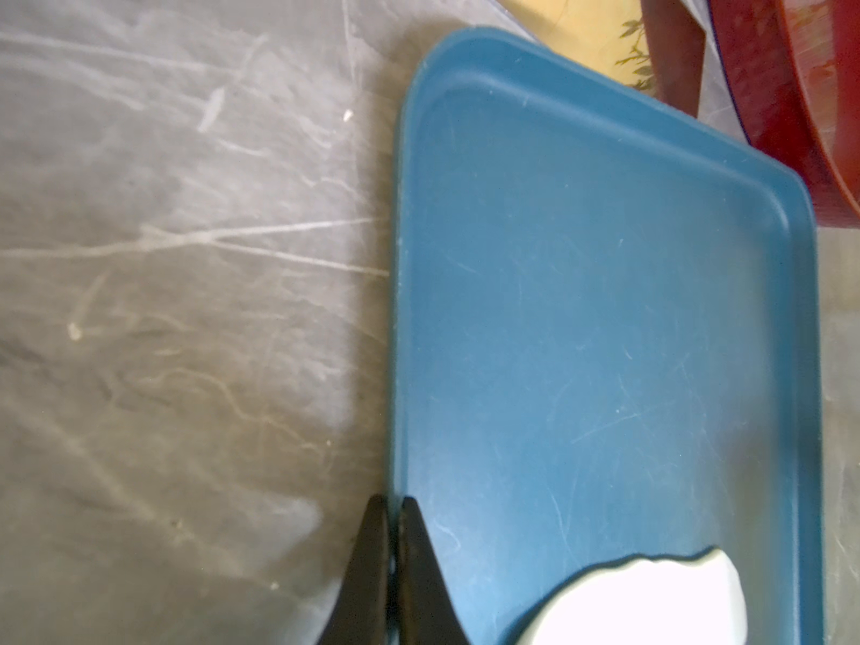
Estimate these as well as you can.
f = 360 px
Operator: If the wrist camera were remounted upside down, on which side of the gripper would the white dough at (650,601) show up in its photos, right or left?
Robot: left
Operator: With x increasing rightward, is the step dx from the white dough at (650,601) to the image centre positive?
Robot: no
